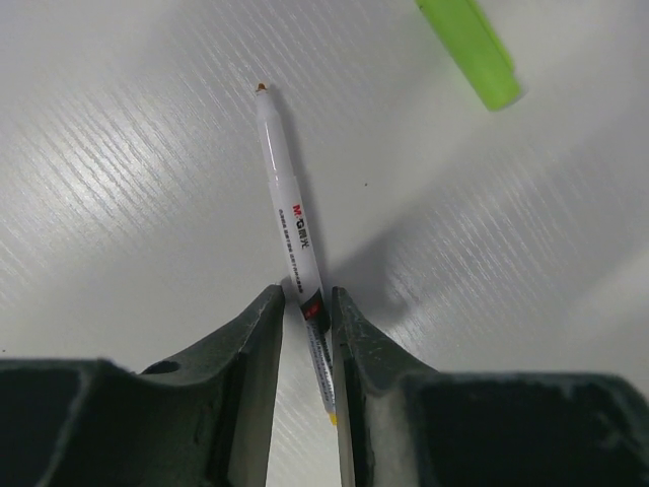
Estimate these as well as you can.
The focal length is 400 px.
The depth of the spot at column 24, row 267 is 15.2 cm.
When the spot at column 515, row 309 and the spot at column 291, row 33 are compared by camera distance, the farther is the spot at column 515, row 309.
Relative to the camera, the spot at column 283, row 168 sits at a depth of 13.3 cm.
The z-distance from the camera to the spot at column 489, row 21 is 11.9 cm.
From the lens, the spot at column 204, row 271 is about 14.9 cm away.
The picture puts the spot at column 217, row 254 at a depth of 14.6 cm.
Going straight from the spot at column 283, row 168 to the spot at column 204, row 271 covers 5.0 cm.
Measured point to point, the spot at column 291, row 33 and the spot at column 217, row 254 are 7.9 cm apart.
